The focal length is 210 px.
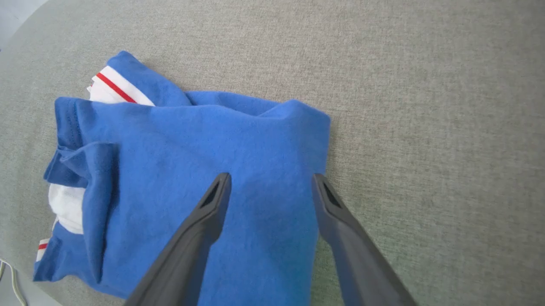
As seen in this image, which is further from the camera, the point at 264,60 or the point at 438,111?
the point at 264,60

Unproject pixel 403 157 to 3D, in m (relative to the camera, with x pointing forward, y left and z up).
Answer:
(0.131, -0.084, -0.004)

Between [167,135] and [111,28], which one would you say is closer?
[167,135]

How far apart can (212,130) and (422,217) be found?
5.46 inches

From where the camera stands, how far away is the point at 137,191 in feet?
0.449

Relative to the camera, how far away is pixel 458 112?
5.25 inches

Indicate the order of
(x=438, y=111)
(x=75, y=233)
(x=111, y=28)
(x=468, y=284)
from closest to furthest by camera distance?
(x=468, y=284)
(x=438, y=111)
(x=75, y=233)
(x=111, y=28)

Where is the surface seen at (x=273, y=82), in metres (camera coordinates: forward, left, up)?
(0.170, -0.002, 0.057)

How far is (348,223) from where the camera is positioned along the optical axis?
0.244ft

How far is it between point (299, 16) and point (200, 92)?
4.57 inches

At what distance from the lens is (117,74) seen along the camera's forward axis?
0.583 ft

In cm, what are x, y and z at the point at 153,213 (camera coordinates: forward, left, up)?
(13.1, 7.4, -4.0)

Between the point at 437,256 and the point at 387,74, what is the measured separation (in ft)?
0.403

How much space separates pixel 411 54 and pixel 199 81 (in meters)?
0.174

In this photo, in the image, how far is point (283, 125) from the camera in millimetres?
128

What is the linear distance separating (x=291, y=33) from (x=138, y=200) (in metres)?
0.181

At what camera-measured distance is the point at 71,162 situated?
0.147 metres

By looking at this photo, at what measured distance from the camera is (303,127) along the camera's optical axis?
0.430ft

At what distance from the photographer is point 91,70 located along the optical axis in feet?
0.774

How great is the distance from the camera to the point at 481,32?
15.1cm

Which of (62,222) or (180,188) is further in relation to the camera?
(62,222)

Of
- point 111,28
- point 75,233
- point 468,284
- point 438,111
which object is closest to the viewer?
point 468,284

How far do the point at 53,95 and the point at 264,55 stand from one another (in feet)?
0.851
